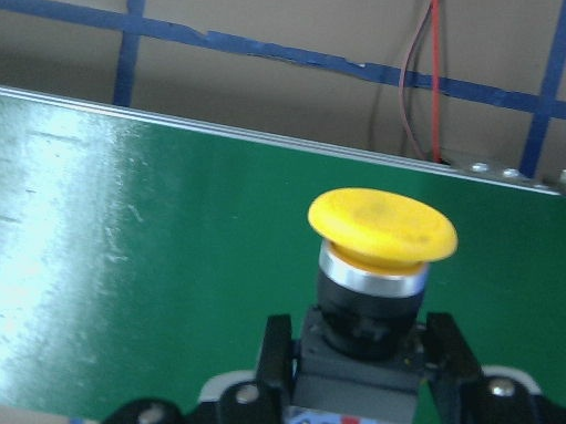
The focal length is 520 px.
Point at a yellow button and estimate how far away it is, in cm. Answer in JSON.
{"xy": [380, 230], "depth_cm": 14.0}
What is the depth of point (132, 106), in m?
0.296
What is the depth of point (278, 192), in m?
0.232
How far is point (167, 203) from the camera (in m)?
0.234
